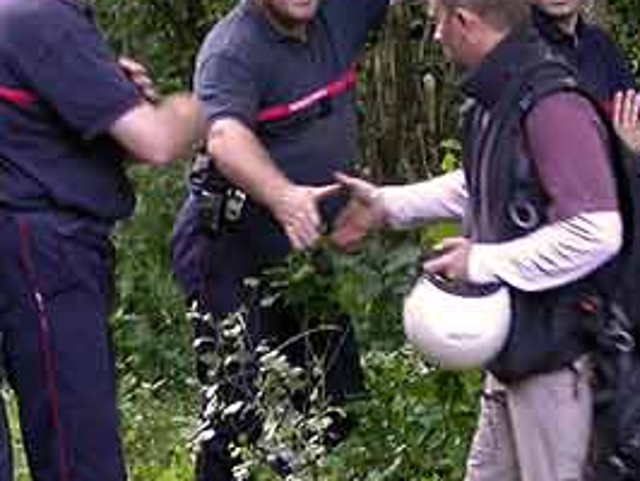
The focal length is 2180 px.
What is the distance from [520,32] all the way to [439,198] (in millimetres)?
680

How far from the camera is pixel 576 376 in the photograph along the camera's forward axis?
509 cm

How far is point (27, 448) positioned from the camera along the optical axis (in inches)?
207

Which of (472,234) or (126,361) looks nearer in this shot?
(472,234)

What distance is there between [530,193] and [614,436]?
59 centimetres

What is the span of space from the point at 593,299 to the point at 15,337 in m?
1.36

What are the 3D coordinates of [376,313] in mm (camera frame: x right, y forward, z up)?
(163, 6300, -212)

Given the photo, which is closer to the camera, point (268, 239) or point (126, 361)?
point (268, 239)

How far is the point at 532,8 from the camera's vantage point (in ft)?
18.8

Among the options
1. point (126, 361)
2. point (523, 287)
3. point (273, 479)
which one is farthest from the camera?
point (126, 361)

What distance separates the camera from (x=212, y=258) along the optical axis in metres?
6.18

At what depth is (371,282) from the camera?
19.8 feet

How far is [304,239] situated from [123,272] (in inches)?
188

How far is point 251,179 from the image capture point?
5766 mm

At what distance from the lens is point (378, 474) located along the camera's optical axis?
611cm

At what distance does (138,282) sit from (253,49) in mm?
4282

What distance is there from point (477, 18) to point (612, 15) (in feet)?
14.6

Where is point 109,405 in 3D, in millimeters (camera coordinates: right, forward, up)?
(-507, 5241, -397)

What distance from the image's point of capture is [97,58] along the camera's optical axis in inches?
201

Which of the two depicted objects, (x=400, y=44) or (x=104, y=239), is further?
(x=400, y=44)

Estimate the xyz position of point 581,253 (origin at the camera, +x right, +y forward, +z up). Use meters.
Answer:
(0.59, 4.94, -0.03)

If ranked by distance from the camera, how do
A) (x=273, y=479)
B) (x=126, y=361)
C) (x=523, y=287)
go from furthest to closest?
(x=126, y=361)
(x=273, y=479)
(x=523, y=287)

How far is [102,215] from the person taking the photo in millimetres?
5232
